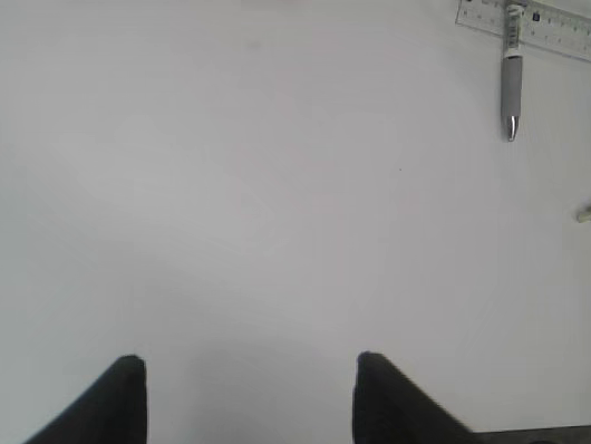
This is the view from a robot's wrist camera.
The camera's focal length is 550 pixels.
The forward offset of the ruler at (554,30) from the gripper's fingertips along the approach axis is 30.6 centimeters.
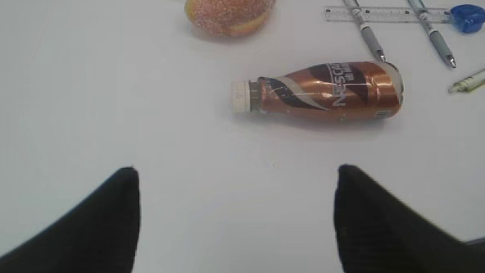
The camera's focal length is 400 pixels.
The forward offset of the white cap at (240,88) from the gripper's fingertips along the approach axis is 27.3 centimeters.
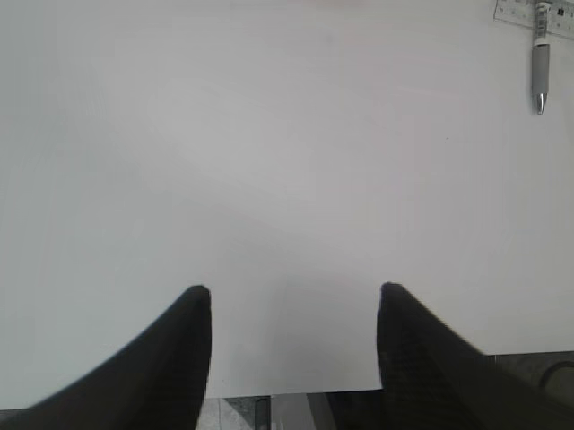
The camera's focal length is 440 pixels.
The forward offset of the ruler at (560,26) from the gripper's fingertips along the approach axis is 29.0 centimeters.
